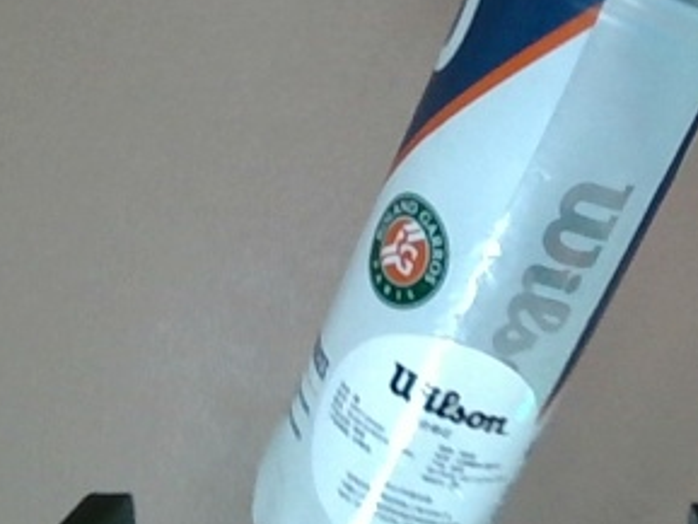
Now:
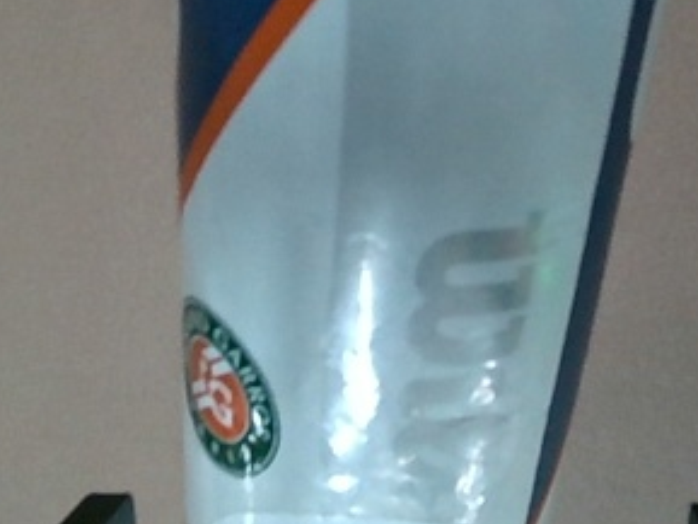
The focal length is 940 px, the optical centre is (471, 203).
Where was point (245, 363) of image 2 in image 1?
[437, 233]
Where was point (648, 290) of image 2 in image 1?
[632, 307]
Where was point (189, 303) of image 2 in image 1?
[404, 196]
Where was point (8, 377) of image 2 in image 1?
[165, 260]
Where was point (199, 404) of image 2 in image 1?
[383, 261]
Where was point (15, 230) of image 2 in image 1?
[224, 154]
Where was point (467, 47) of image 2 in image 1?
[629, 85]
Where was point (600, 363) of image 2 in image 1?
[586, 352]
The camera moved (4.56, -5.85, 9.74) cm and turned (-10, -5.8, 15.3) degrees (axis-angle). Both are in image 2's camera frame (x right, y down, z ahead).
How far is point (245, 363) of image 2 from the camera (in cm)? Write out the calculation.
In image 1: (437, 233)
Lens distortion: small
With the camera's turn undone = (437, 233) rotated by (10, 5.8, -15.3) degrees = (519, 65)
Shift in y = 65 - 363 = -298 px
Pixels from centre = 65 - 203 = -138 px
Depth = (focal length * move down - pixels from centre * move ahead) / shift = (940 * (-5.85) - (-138) * 9.74) / (-298) = (-5499 - (-1344.12)) / (-298) = -4154.88 / (-298) = 13.9 cm
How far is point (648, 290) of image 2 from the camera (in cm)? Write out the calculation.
In image 1: (632, 307)
Lens distortion: small
With the camera's turn undone = (632, 307) rotated by (10, 5.8, -15.3) degrees = (732, 85)
Shift in y = 85 - 290 = -205 px
Pixels from centre = 85 - 203 = -118 px
Depth = (focal length * move down - pixels from centre * move ahead) / shift = (940 * (-5.85) - (-118) * 9.74) / (-205) = (-5499 - (-1149.32)) / (-205) = -4349.68 / (-205) = 21.2 cm
